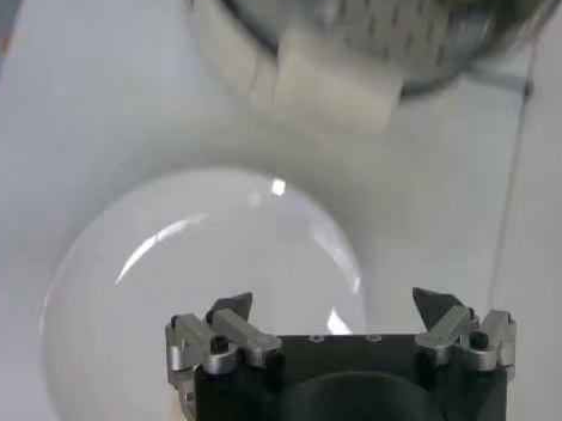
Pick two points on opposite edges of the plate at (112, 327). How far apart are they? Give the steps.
Real size: about 29.5 cm
Opposite edges: (44, 359), (332, 220)
Apparent size = sqrt((332 - 44)^2 + (359 - 220)^2) = 320 px
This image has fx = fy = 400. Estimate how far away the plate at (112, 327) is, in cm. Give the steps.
Distance from the camera = focal length * real size / apparent size = 400 * 29.5 / 320 = 36.9 cm
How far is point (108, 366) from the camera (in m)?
0.37
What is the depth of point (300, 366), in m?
0.15
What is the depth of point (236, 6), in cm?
26.3
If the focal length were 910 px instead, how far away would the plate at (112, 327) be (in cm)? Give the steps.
Distance from the camera = focal length * real size / apparent size = 910 * 29.5 / 320 = 83.9 cm
